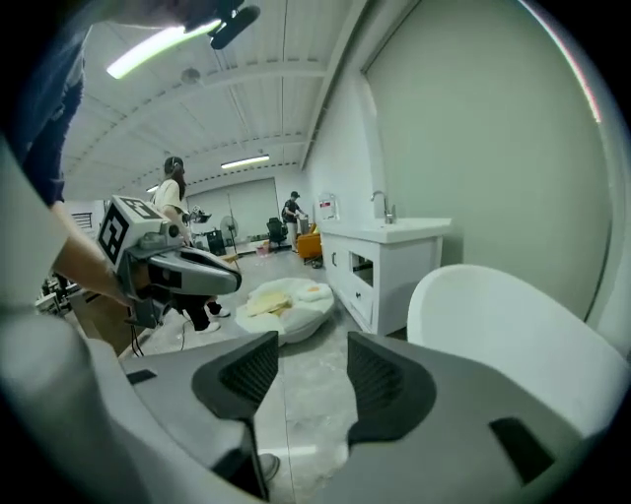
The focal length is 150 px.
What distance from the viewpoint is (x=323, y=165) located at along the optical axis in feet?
7.891

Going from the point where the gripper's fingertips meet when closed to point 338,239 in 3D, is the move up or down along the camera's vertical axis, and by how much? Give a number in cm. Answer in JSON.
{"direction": "up", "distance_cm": 18.6}

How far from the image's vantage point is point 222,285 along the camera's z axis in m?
0.147

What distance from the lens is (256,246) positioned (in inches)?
179.33

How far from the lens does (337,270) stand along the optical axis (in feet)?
3.843

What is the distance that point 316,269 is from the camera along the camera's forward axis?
257.1 centimetres

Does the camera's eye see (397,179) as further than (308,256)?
No

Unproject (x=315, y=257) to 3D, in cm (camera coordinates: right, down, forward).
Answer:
(-2.5, -1.5, 282.3)

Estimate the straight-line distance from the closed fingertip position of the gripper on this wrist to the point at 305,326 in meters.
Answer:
0.891

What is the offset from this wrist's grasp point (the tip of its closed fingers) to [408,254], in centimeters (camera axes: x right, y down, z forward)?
(45.2, -7.2, 54.4)

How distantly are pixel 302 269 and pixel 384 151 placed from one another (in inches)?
83.71

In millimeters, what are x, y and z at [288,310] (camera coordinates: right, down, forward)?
(-197, 370, 1008)

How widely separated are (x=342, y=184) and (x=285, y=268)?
1779mm

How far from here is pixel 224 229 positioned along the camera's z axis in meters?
4.028

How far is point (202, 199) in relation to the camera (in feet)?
12.723

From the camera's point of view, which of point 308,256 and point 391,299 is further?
point 308,256

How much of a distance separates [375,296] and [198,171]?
196.24 inches

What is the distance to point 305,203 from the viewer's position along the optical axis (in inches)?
176.24

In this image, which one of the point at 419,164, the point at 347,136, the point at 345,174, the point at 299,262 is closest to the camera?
the point at 419,164

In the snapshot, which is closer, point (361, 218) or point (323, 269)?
point (361, 218)

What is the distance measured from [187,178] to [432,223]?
5502mm

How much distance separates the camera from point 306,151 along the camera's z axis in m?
3.014

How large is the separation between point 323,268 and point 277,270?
875mm

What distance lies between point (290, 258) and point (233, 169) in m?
3.190

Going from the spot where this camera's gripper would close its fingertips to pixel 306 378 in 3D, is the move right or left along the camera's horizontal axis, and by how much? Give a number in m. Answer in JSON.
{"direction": "left", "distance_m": 0.051}

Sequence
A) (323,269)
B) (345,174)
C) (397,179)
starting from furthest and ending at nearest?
(323,269), (345,174), (397,179)

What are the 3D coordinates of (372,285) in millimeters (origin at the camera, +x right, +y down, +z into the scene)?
(365, 182, 930)
